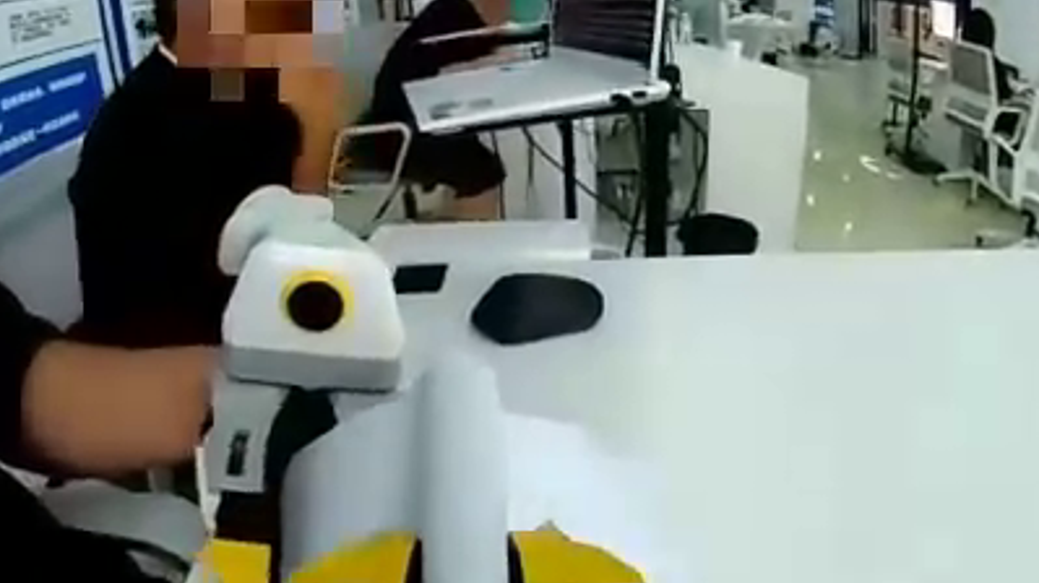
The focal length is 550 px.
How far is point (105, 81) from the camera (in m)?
1.470
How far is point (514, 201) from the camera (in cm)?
186.7
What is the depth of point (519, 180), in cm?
186.0
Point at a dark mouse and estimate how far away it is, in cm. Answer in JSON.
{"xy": [524, 308], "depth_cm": 42.2}
